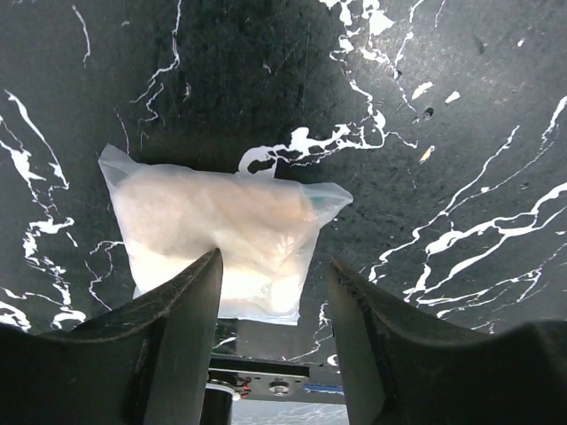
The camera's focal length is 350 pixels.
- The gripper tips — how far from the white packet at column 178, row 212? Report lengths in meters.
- about 0.044 m
